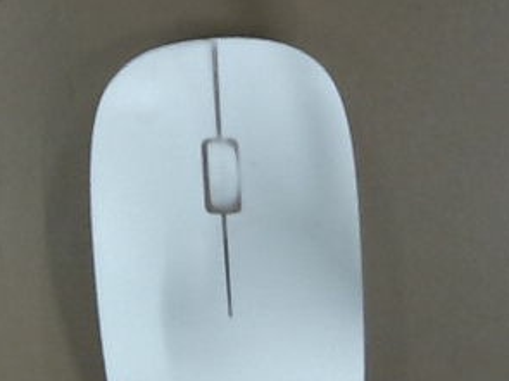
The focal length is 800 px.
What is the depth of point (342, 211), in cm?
17.1
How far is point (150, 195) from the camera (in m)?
0.170
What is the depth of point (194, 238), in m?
0.170
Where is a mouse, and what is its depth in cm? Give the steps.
Pixel: (226, 199)
Edge pixels: (95, 274), (360, 260)
Apparent size = sqrt((360 - 95)^2 + (274 - 260)^2) = 265 px
Actual size ≈ 5.8 cm
Depth = focal length * actual size / apparent size = 800 * 5.8 / 265 = 17.5 cm
